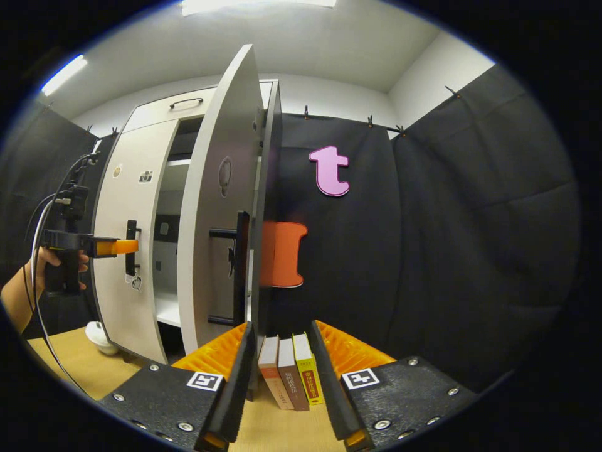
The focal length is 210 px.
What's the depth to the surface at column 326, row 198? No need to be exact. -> Roughly 36 inches from the viewpoint.
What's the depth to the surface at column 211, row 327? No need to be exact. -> Roughly 7 inches from the viewpoint.
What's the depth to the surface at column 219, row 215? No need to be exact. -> Roughly 8 inches from the viewpoint.
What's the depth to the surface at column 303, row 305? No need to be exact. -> Roughly 33 inches from the viewpoint.
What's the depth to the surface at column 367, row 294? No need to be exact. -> Roughly 34 inches from the viewpoint.
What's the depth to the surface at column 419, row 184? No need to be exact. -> Roughly 34 inches from the viewpoint.
